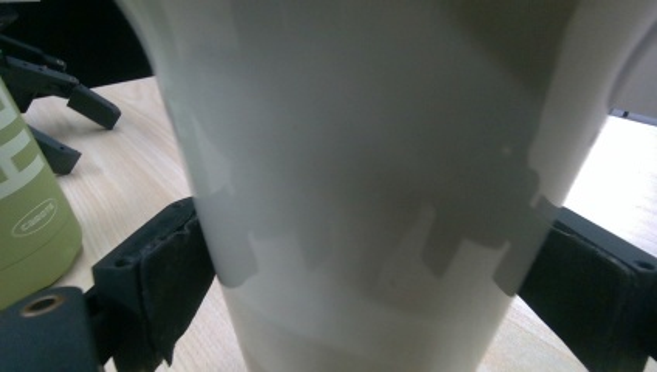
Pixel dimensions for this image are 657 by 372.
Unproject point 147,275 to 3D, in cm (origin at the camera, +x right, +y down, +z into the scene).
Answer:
(-3.3, 1.6, 6.2)

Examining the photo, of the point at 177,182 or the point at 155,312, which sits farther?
the point at 177,182

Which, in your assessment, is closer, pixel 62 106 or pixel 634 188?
pixel 634 188

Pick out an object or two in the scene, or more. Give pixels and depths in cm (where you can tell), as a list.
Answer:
- bottle (28, 210): 14.9 cm
- tumbler (364, 140)

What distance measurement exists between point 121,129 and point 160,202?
146mm

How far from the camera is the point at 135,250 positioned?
0.210ft

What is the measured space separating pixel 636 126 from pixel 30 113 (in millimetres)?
627

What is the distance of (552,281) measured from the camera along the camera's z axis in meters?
0.072

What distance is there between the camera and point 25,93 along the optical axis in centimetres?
27.7

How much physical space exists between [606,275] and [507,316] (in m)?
0.110

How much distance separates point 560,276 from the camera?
2.77 inches

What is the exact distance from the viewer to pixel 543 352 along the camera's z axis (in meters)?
0.143

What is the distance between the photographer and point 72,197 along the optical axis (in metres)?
0.234

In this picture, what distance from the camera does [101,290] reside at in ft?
0.198

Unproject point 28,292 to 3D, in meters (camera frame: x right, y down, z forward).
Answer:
(-0.142, 0.051, 0.159)

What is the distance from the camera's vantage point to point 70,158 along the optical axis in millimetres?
245

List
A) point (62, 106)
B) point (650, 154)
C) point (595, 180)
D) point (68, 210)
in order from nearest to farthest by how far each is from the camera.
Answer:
point (68, 210)
point (595, 180)
point (650, 154)
point (62, 106)

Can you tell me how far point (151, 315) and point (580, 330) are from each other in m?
0.084
